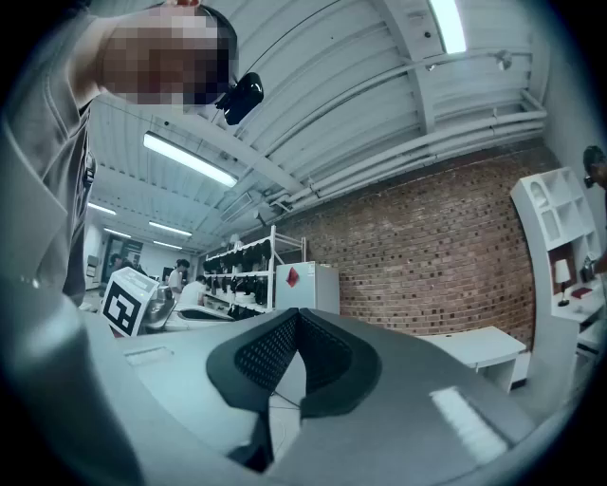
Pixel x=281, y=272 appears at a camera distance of 148.8 centimetres.
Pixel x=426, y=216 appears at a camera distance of 121.2 centimetres.
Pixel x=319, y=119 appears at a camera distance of 124.7 centimetres.
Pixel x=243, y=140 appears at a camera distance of 145.8 centimetres.
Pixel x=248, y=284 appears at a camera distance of 162.5 centimetres.
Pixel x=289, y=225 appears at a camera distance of 254.9 centimetres.
